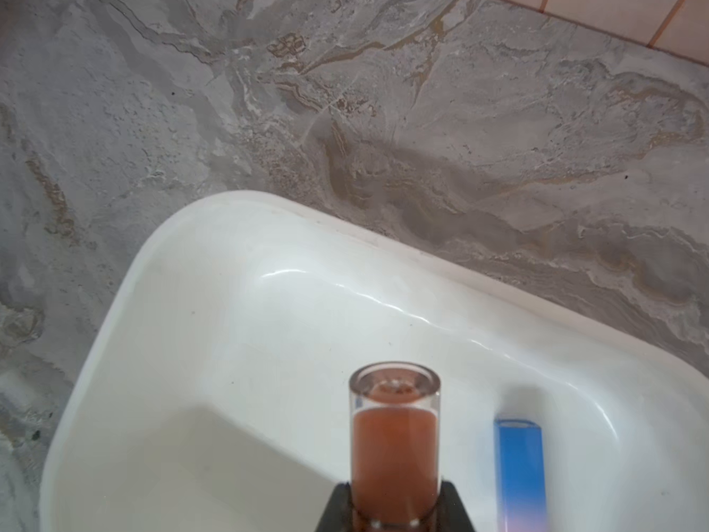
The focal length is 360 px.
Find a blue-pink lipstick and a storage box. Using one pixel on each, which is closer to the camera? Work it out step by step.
Blue-pink lipstick: at (522, 494), depth ≈ 16.1 cm
Storage box: at (194, 484), depth ≈ 19.3 cm
Comparison: 16.1 < 19.3
Closer to the camera: blue-pink lipstick
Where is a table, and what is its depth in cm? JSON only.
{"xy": [514, 151], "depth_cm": 20.5}
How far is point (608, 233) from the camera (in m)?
0.193
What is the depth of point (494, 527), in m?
0.178
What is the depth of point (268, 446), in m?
0.199
